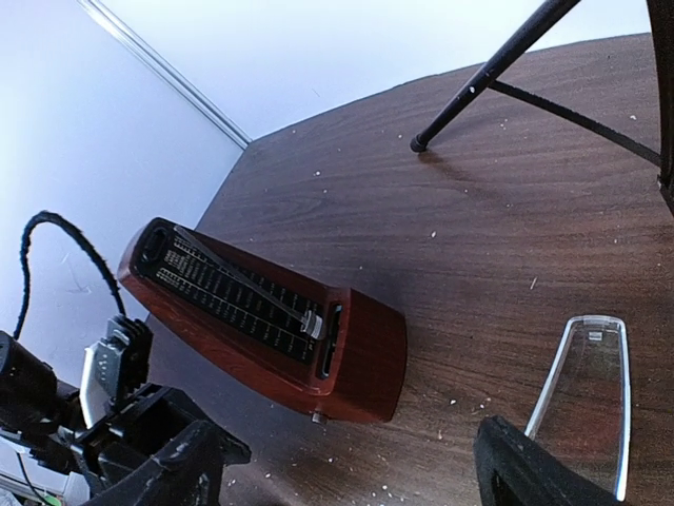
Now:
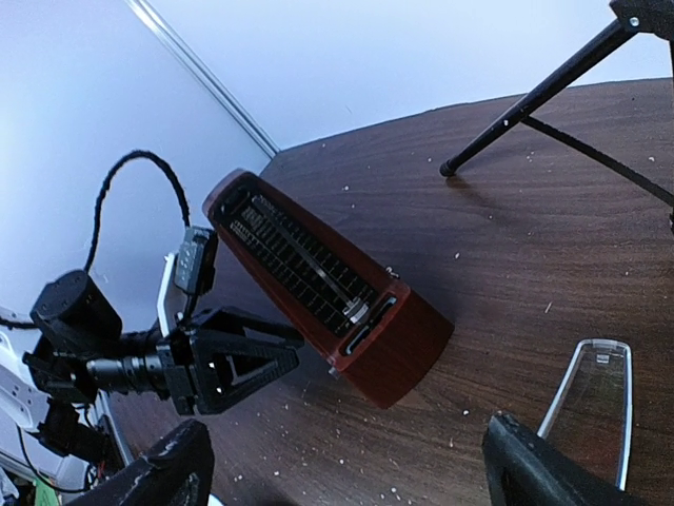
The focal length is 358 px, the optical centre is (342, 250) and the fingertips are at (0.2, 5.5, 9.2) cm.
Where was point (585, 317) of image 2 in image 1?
[573, 292]
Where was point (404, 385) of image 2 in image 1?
[391, 384]
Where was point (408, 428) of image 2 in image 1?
[394, 422]
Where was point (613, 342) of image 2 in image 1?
[605, 317]
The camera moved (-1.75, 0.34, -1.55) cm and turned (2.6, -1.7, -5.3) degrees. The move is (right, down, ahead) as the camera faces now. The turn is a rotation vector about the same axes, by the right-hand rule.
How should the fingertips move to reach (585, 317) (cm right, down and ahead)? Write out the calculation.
In image 1: (573, 292)
Lens distortion: too large to triangulate
Depth by eye: about 21.6 cm
Right of the camera: about 17.7 cm
Down from the camera: about 4.9 cm
From the fingertips = (right, down, depth) - fingertips = (17.7, 4.9, 21.6) - (0.2, 5.5, 9.2) = (17.5, -0.6, 12.4) cm
Between the fingers? no
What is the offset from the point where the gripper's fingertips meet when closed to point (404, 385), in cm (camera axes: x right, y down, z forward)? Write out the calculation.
In image 1: (391, 384)
Lens distortion: too large to triangulate
Depth by eye: about 26.4 cm
Right of the camera: about 4.9 cm
Down from the camera: about 10.6 cm
From the fingertips = (right, down, depth) - fingertips = (4.9, 10.6, 26.4) - (0.2, 5.5, 9.2) = (4.7, 5.1, 17.2) cm
Between the fingers? no
